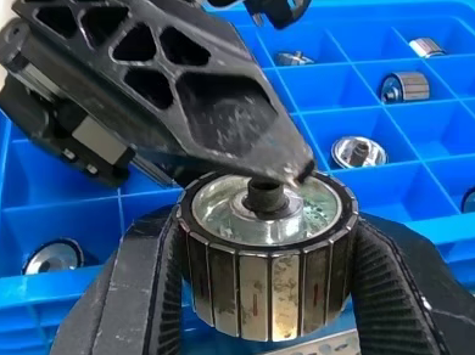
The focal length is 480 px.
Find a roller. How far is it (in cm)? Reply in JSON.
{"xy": [267, 257], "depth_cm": 8.0}
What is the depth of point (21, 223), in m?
0.22
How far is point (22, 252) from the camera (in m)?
0.23
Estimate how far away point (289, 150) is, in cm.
8.8
